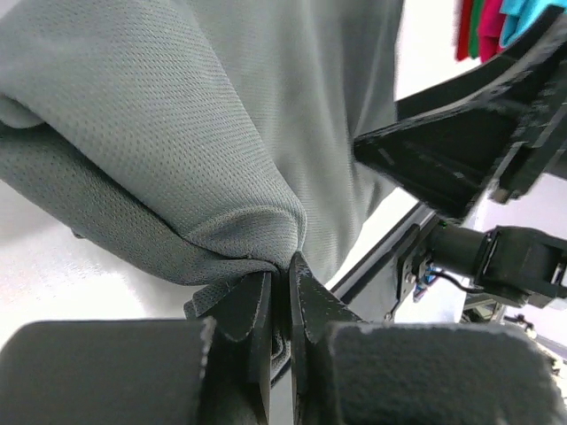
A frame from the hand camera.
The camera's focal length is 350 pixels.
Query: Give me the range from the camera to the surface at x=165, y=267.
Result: 113 millimetres.
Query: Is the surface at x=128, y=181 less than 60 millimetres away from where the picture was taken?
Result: No.
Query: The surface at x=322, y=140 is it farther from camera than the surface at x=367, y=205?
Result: No.
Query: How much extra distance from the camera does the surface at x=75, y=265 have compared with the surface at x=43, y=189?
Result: 48 millimetres.
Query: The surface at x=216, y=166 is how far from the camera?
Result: 109 millimetres.
